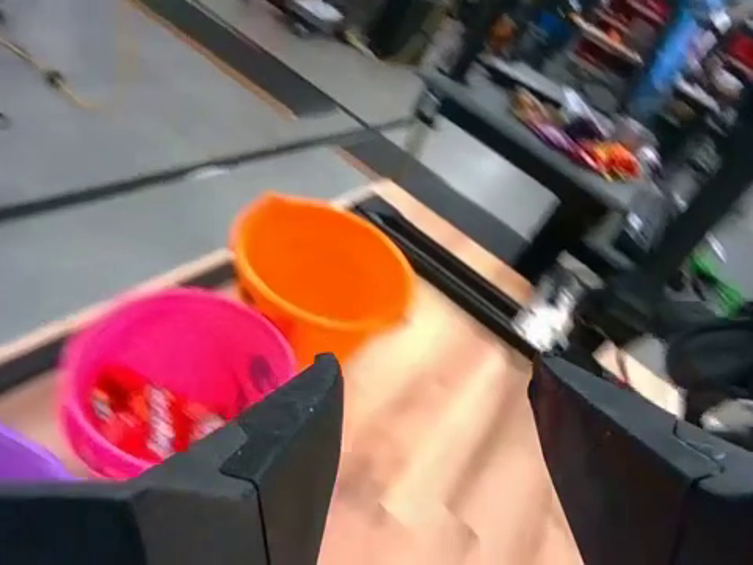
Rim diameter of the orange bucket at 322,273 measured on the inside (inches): 6.0 inches
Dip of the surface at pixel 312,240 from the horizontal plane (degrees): 76°
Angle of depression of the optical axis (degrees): 37°
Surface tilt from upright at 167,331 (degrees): 14°
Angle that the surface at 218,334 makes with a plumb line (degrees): 12°
